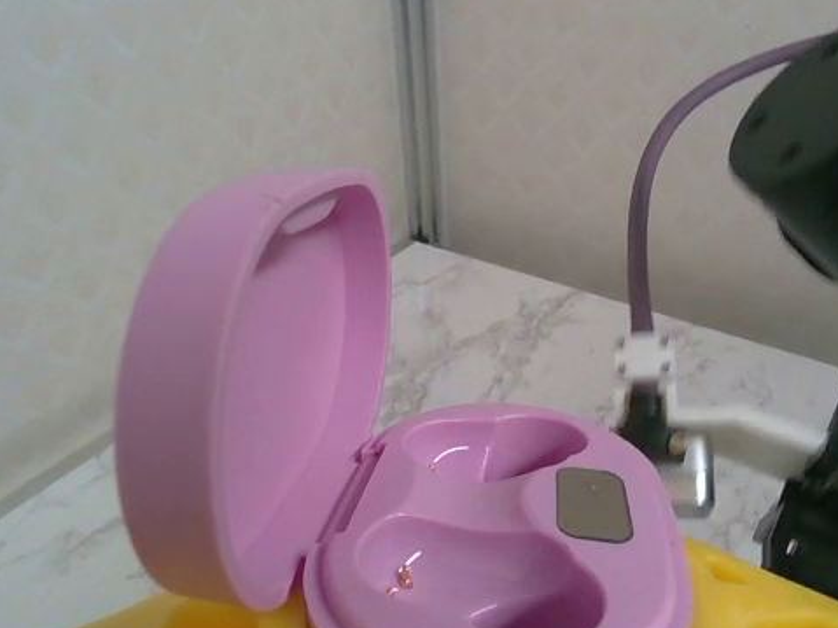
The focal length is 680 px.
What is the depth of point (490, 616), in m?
0.068
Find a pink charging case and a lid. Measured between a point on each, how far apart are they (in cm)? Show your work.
Pink charging case: at (483, 555), depth ≈ 7.4 cm
Lid: at (258, 331), depth ≈ 7.5 cm
Difference in the image plane ≈ 3.5 cm
Depth difference = 7.5 - 7.4 = 0.1 cm
Total distance = √(difference in the image plane² + depth difference²) = √(3.5² + 0.1²) = 3.5 cm
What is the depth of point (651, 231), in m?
0.770
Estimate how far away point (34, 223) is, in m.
0.499
